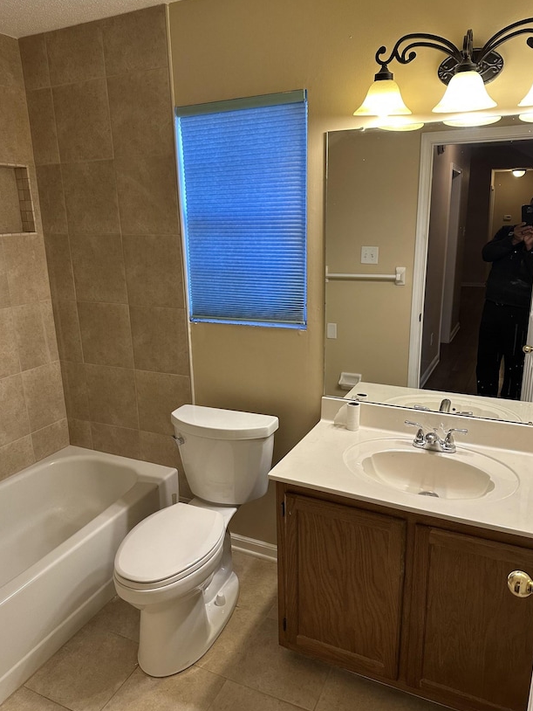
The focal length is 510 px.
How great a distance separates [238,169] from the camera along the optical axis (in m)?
2.08

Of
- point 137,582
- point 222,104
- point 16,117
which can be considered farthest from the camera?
point 16,117

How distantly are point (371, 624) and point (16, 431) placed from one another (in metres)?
1.88

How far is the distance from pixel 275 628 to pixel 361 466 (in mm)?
843

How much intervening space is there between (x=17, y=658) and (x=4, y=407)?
1125 mm

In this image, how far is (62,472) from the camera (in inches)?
105

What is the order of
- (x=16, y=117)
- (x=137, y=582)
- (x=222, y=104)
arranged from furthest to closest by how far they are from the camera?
(x=16, y=117)
(x=222, y=104)
(x=137, y=582)

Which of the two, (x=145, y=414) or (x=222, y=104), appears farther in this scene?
(x=145, y=414)

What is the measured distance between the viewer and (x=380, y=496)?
5.07 ft

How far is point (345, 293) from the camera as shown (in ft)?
6.57

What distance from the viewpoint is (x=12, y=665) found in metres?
1.81

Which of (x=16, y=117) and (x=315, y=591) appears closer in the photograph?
(x=315, y=591)

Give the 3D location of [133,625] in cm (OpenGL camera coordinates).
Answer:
(-55, -112, -211)

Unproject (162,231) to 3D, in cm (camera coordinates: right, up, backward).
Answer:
(-46, 56, -228)

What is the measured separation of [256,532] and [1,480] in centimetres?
126

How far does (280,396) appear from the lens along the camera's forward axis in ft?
7.33

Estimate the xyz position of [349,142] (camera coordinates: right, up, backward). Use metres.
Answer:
(0.30, 0.78, -1.87)

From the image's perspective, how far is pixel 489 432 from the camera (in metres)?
1.85

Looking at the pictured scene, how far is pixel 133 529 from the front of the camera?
195cm

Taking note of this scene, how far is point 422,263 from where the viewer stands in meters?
1.87

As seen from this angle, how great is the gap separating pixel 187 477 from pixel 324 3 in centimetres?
189

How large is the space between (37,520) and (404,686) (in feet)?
5.95
